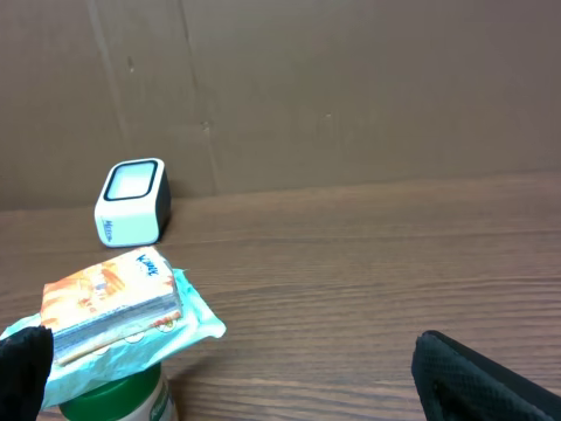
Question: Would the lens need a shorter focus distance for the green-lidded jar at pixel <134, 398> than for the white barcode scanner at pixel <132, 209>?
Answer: Yes.

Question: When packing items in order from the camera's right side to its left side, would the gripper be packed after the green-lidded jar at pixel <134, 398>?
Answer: No.

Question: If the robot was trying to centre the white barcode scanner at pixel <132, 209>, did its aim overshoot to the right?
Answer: Yes.

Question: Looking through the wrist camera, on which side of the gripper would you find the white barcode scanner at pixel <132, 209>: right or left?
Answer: Left.

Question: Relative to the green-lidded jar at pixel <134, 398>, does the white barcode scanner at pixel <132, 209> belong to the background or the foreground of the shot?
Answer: The background.

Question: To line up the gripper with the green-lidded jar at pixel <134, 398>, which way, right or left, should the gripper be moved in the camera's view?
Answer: Left.

